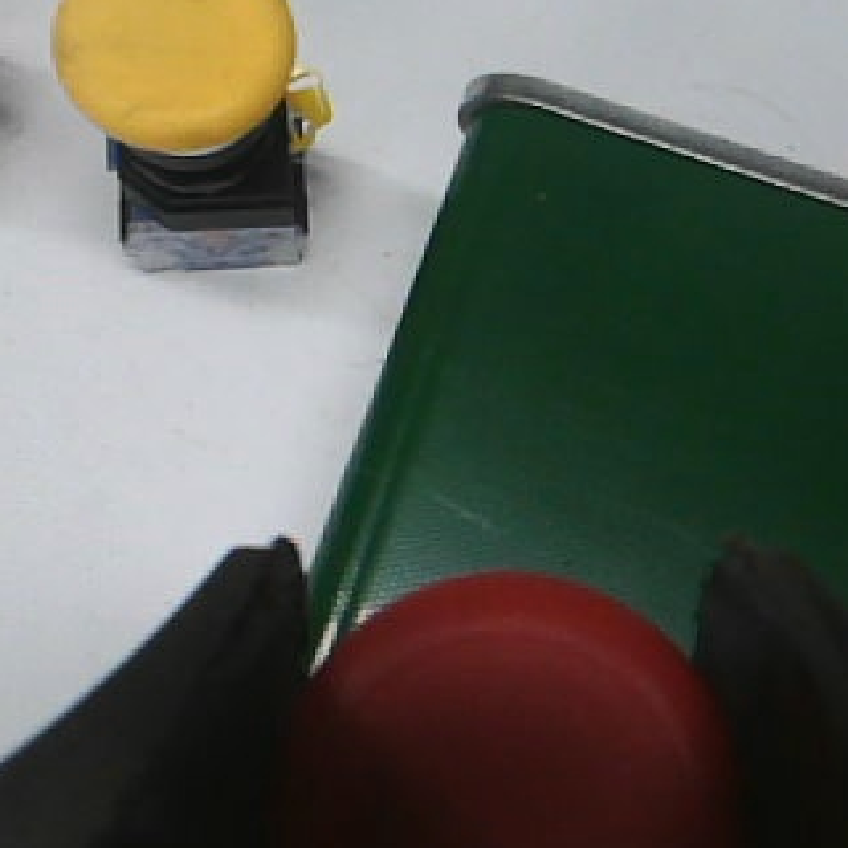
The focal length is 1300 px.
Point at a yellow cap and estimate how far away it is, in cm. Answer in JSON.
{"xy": [176, 38], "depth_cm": 20.9}
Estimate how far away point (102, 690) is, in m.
0.093
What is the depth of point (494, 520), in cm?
19.6
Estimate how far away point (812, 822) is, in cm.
9.3
